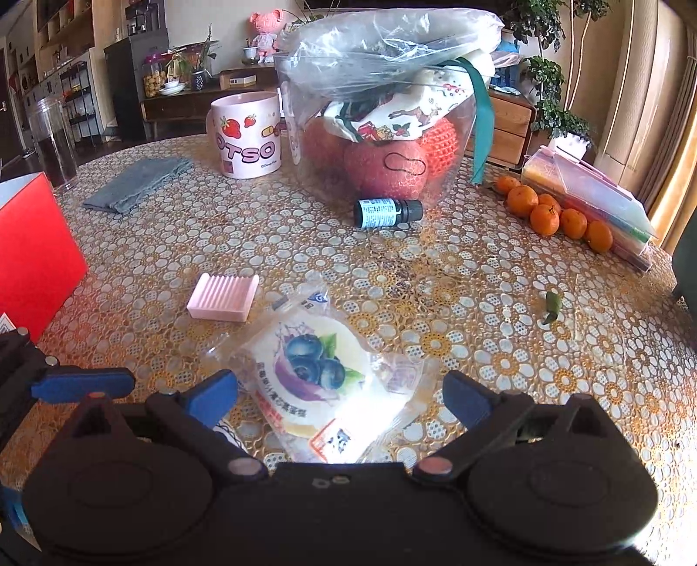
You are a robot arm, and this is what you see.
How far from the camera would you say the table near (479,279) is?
24.2 centimeters.
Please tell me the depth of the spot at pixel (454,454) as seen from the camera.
6.0 centimeters.
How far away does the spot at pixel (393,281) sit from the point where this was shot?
23.6 centimeters.
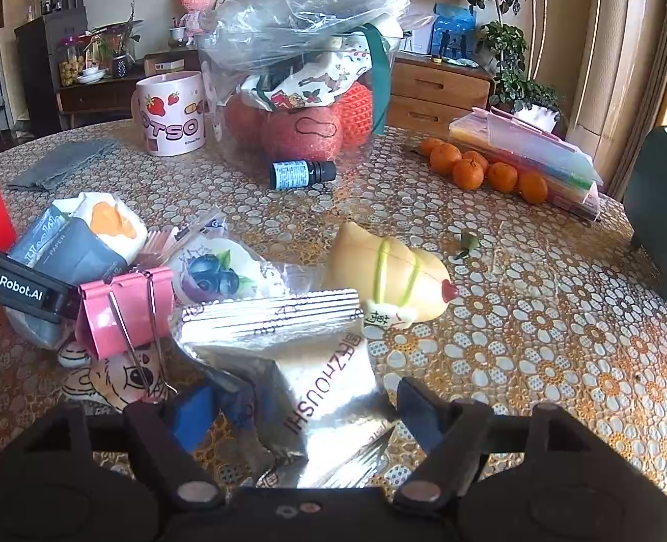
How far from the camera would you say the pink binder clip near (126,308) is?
14.9 centimeters.
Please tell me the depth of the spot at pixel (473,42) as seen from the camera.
144.1 centimeters.
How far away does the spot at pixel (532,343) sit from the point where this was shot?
21.7 centimeters.
